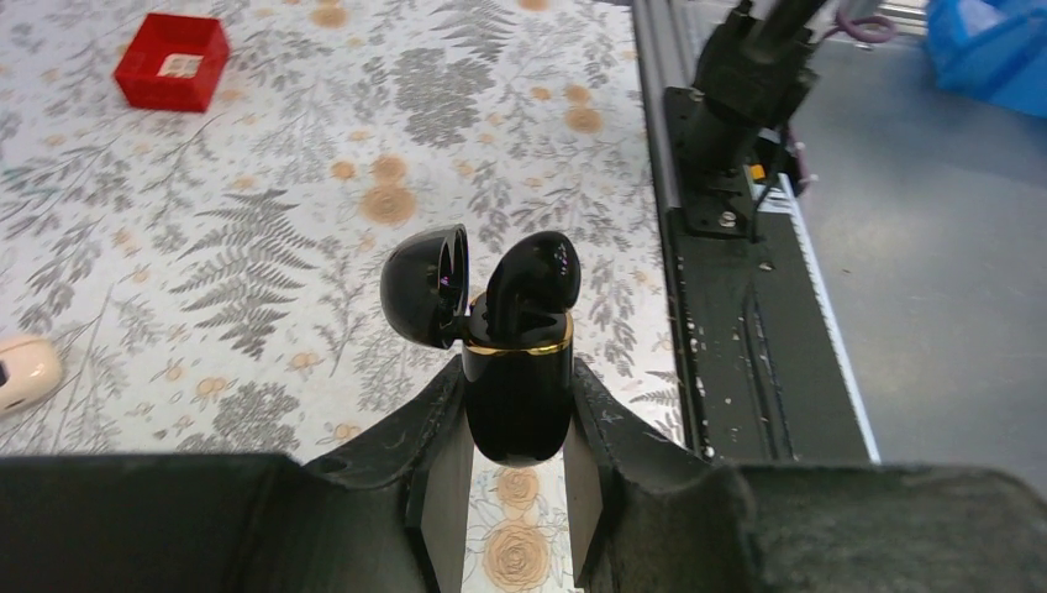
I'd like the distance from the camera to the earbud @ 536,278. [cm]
10.1 centimetres
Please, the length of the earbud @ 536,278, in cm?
2.0 centimetres
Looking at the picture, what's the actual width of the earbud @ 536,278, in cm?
1.3 centimetres
